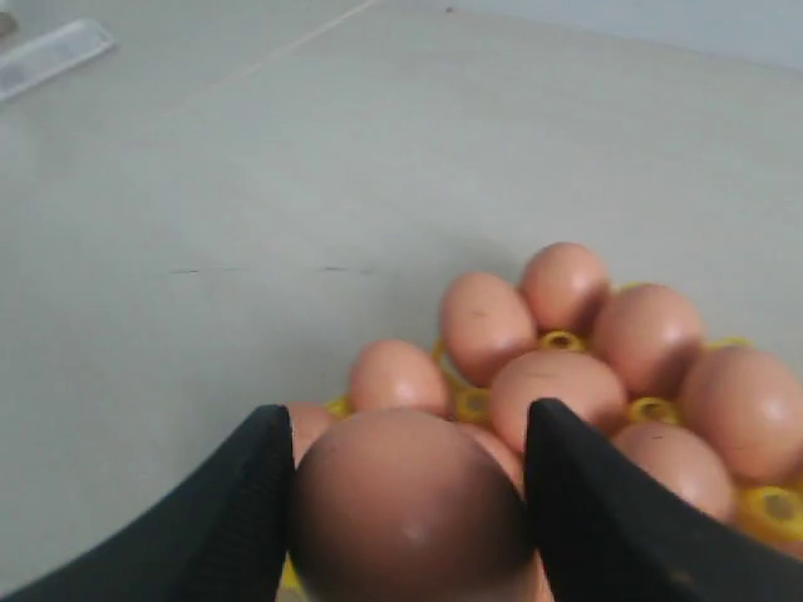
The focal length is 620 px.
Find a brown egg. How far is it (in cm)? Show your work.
Pixel: (648, 329)
Endpoints: (622, 378), (674, 291)
Apparent size = √((674 - 622)² + (378 - 291)²) = 101 px
Physical size ≈ 4.1 cm
Depth = focal length × physical size / apparent size = 620 × 4.1 / 101 = 25.2 cm
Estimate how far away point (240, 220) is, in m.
0.494
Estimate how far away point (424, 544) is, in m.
0.092
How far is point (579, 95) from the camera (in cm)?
50.6
